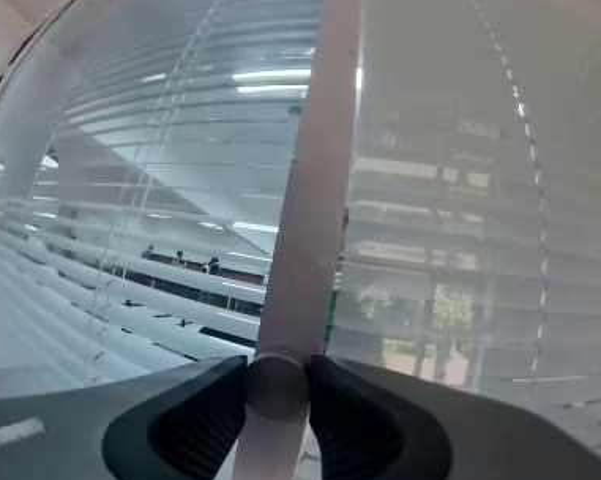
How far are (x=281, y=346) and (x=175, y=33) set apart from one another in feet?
1.255

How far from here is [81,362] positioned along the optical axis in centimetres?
15.2

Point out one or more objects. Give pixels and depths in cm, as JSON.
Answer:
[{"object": "small round knob", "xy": [273, 387], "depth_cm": 9.9}]

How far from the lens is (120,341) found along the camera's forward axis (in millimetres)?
156

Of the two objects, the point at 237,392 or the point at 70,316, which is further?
the point at 70,316

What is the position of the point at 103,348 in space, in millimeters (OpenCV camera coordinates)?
(-167, 94, 156)

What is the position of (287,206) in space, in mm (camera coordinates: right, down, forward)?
(-7, -18, 126)

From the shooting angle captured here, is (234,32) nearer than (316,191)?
No

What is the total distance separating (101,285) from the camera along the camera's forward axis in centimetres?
17.3

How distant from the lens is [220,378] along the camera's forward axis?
7.9 cm

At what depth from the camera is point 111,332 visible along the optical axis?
15.9 centimetres

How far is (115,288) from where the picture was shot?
0.170 m

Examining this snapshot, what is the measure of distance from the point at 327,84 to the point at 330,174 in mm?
63

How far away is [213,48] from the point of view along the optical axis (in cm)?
21.0

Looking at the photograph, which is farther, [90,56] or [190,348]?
[90,56]

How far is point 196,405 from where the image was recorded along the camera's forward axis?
63 millimetres

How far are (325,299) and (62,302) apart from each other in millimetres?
269

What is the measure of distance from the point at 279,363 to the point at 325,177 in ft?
0.314
